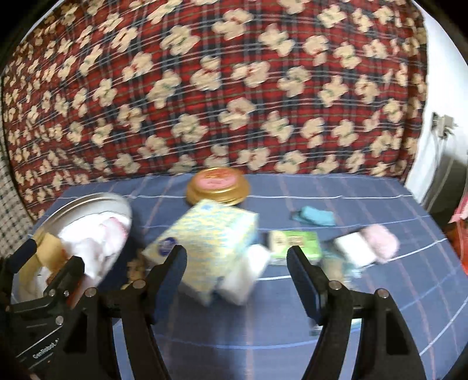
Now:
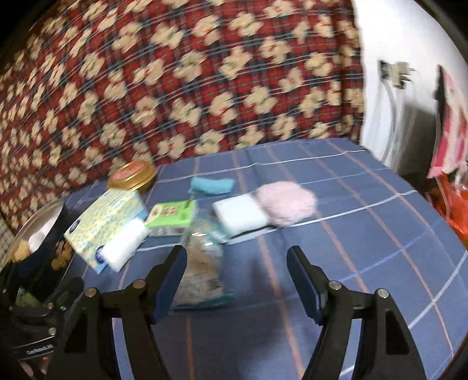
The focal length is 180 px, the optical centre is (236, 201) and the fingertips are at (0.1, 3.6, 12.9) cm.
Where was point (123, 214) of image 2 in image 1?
[245, 240]
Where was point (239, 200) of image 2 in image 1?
[354, 239]
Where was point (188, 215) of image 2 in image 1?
[318, 249]
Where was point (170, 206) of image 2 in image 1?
[293, 235]
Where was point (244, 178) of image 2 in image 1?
[335, 210]
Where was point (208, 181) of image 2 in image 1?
[317, 212]
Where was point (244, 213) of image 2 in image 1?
[362, 252]
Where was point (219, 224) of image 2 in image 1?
[346, 261]
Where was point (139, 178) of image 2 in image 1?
[237, 192]
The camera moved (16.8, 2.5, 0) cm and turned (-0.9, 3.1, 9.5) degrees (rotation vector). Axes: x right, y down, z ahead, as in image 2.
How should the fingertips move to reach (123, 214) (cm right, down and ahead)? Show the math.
In image 1: (245, 240)
Lens distortion: too large to triangulate
Depth by eye ≈ 22.1 cm
Right of the camera ≈ -16.2 cm
Down from the camera ≈ 1.9 cm
From the fingertips = (right, down, depth) − fingertips = (-16.2, 1.9, 22.1) − (0.1, 3.6, 12.9) = (-16.3, -1.7, 9.2) cm
Would closing now pinch that exact spot? no
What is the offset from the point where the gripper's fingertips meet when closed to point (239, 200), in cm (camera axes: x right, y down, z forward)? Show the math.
In image 1: (354, 239)
Lens distortion: too large to triangulate
Depth by eye ≈ 23.1 cm
Right of the camera = (x − centre x) × depth ÷ focal length = (239 − 236) × 23.1 ÷ 180 = 0.4 cm
Down from the camera = (y − centre y) × depth ÷ focal length = (200 − 201) × 23.1 ÷ 180 = -0.1 cm
From the fingertips = (right, down, depth) − fingertips = (0.4, -0.1, 23.1) − (0.1, 3.6, 12.9) = (0.3, -3.7, 10.2) cm
Would closing now pinch that exact spot? no
